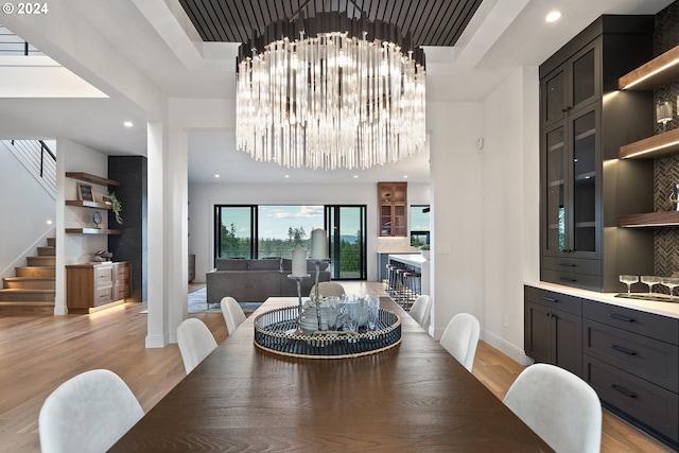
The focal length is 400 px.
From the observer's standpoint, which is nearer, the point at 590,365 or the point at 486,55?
the point at 590,365

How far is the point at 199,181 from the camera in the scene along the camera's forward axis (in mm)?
10930

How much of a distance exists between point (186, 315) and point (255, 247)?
21.4ft

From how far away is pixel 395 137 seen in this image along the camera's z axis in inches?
93.2

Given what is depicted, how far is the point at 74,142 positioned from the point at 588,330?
24.5 ft

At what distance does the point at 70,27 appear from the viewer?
275 cm

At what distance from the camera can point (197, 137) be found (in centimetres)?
658

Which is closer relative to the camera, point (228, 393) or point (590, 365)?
point (228, 393)

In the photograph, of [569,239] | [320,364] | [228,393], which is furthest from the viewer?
[569,239]

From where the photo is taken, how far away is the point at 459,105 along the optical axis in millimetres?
4676

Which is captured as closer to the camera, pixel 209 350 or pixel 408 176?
pixel 209 350

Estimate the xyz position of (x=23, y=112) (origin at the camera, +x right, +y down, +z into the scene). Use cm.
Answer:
(-391, -141, 501)

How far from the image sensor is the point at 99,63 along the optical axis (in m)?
3.11

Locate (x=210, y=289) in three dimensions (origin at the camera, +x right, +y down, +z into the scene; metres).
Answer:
(-2.18, 1.06, 6.82)

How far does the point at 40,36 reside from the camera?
2498mm

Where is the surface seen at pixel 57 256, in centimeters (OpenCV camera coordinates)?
(-446, 47, 640)

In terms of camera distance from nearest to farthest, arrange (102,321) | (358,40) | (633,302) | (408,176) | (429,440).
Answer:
(429,440) < (358,40) < (633,302) < (102,321) < (408,176)

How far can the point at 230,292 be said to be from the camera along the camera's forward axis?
6812 millimetres

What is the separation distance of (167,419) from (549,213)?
11.1ft

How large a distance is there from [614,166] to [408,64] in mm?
1819

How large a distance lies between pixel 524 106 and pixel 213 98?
10.7ft

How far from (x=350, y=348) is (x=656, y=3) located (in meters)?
3.10

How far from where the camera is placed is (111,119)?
5301 millimetres
